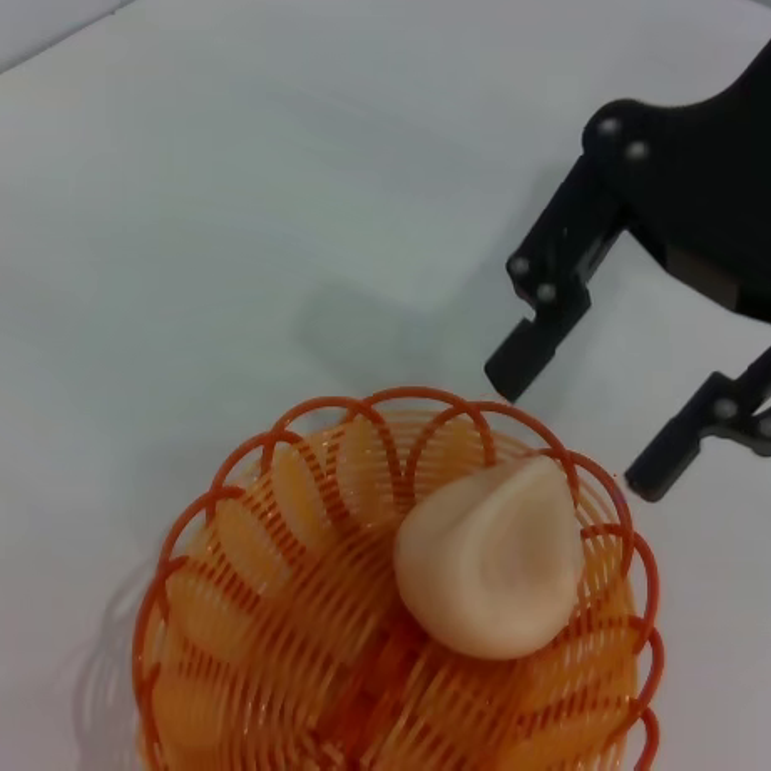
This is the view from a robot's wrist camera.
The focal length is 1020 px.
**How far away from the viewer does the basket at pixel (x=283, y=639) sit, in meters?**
0.300 m

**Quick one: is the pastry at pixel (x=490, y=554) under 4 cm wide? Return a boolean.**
false

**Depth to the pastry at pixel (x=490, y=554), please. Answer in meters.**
0.284 m

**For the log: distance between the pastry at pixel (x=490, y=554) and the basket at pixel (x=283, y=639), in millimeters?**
66 mm

